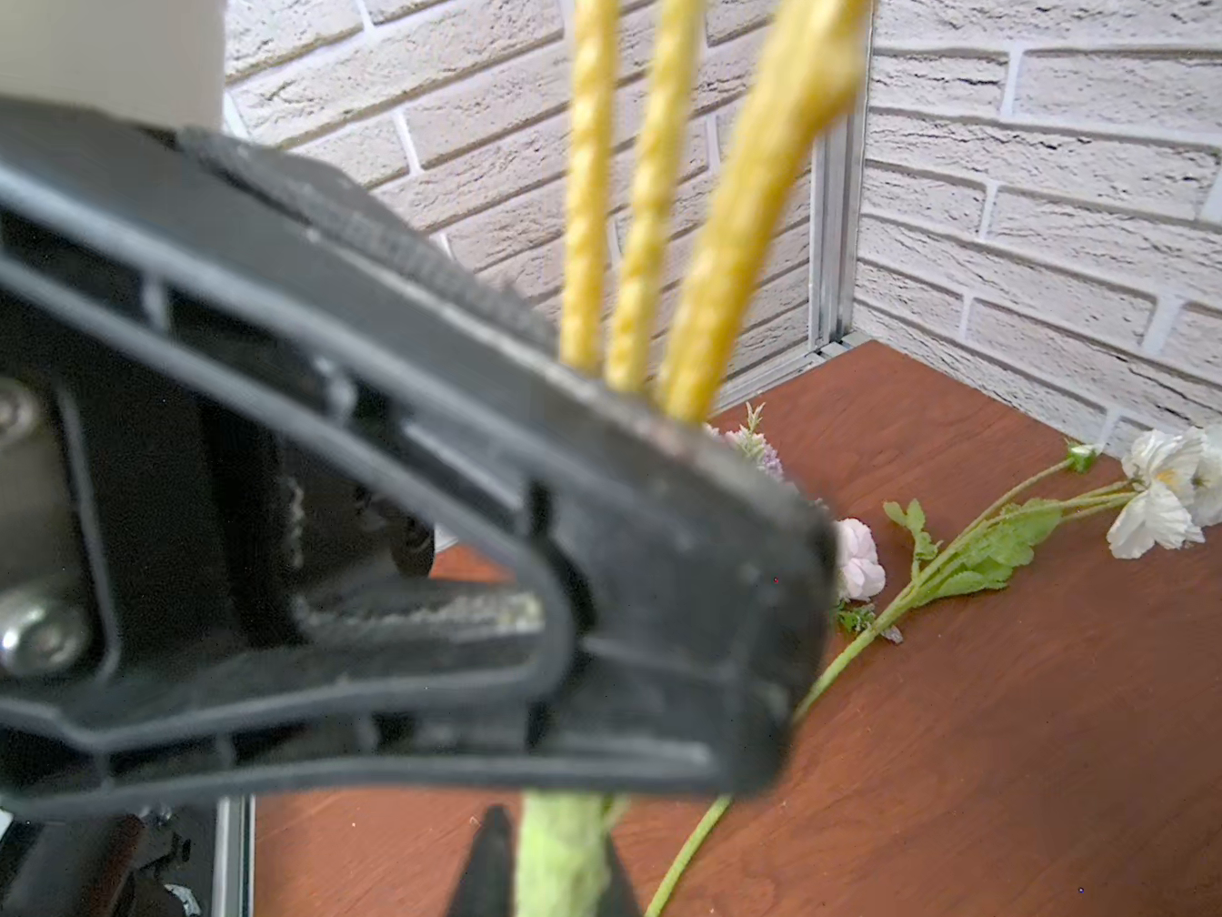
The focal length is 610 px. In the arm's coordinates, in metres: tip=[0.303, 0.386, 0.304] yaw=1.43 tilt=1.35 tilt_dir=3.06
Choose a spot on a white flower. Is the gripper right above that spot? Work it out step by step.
White flower: pixel (1175, 495)
Going straight down, the gripper lands: below the image
Error right in the image ~ 0.323 m
Error up in the image ~ 0.220 m
Image right, in the arm's axes = (cos(yaw), sin(yaw)) = (cos(1.43), sin(1.43)) = (0.140, 0.990)
Image up, in the arm's axes = (-sin(yaw), cos(yaw)) = (-0.990, 0.140)
Move = error right * image right + error up * image up = 0.323 * (0.140, 0.990) + 0.220 * (-0.990, 0.140) = (-0.173, 0.351) m
Goal = tip + move = (0.303, 0.386) + (-0.173, 0.351) = (0.130, 0.737) m
Length of the move = sqrt((-0.173)**2 + 0.351**2) = 0.391 m
Lined up (within 0.02 m)? 0.391 >= 0.02, so no
